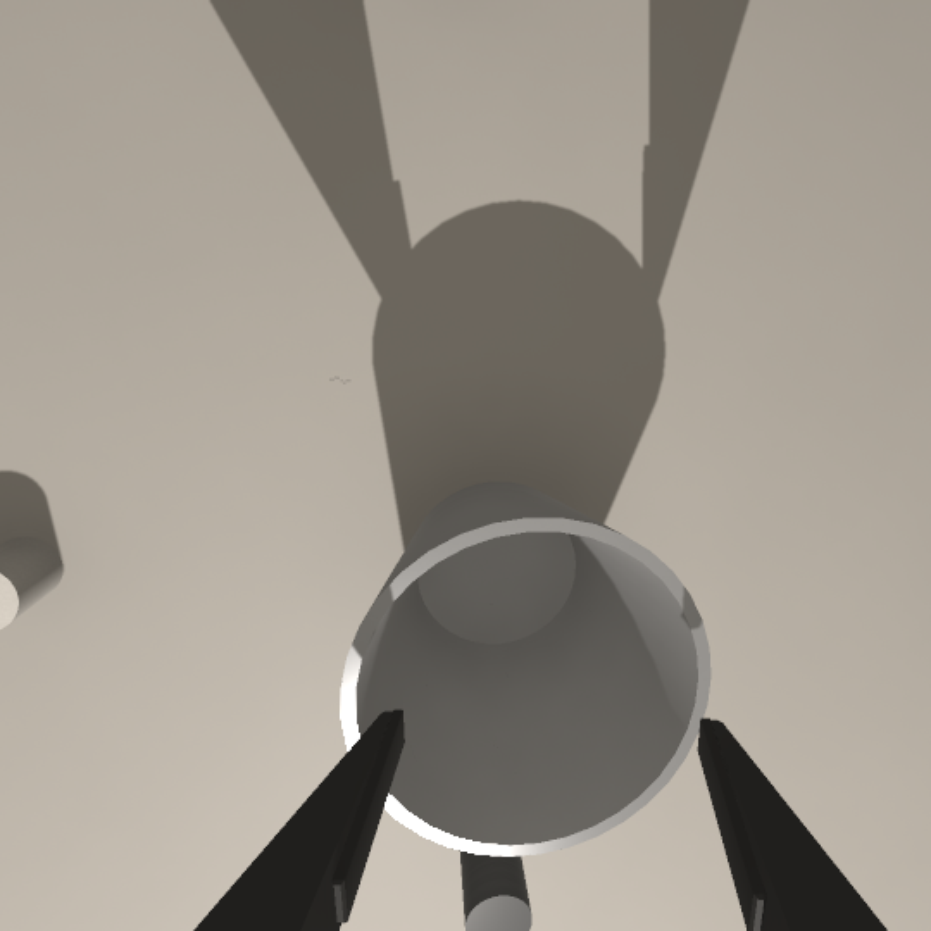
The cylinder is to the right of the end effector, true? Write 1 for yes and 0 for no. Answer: 0
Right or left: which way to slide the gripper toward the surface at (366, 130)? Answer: left
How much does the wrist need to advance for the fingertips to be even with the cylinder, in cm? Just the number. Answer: 3.2
